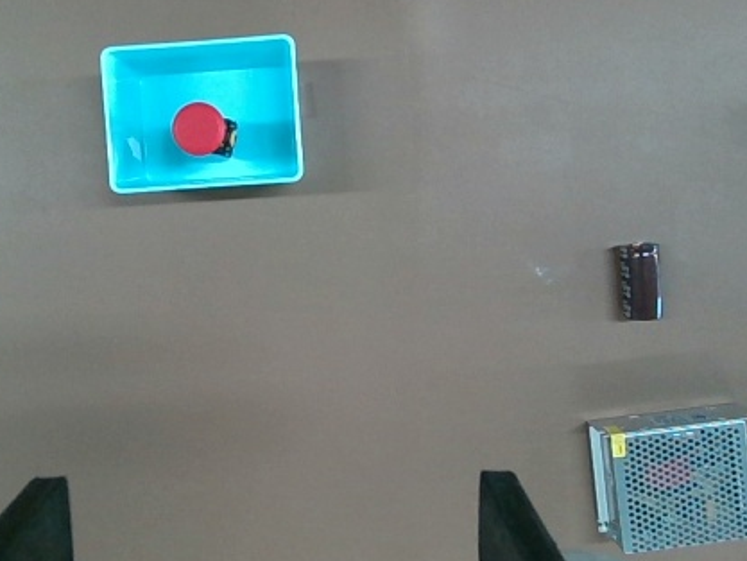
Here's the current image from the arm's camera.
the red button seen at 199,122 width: 3.9 centimetres.
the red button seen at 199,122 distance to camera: 50.2 centimetres.
